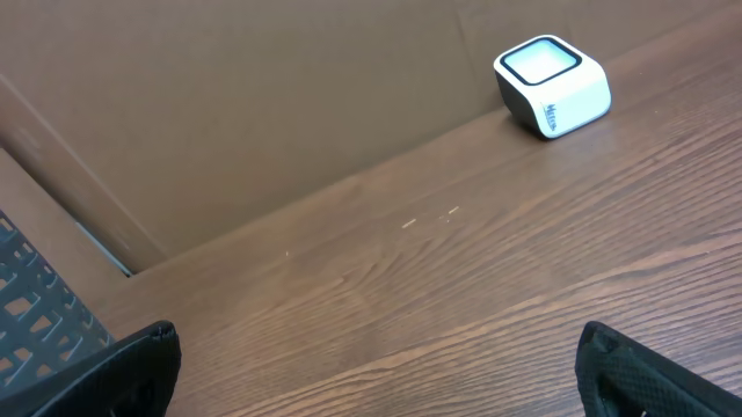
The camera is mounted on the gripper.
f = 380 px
(1) Would the jaws have to travel up or down in the wrist-cam image to be aimed directly at the small white box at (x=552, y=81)?
1: down 2: up
Solution: 2
(2) Is the small white box located at the right of the gripper, in this picture?
1: No 2: Yes
Solution: 2
(3) Compute the distance along the gripper's forward axis from the finger tips to the small white box.
1: 38 cm 2: 61 cm
Solution: 1
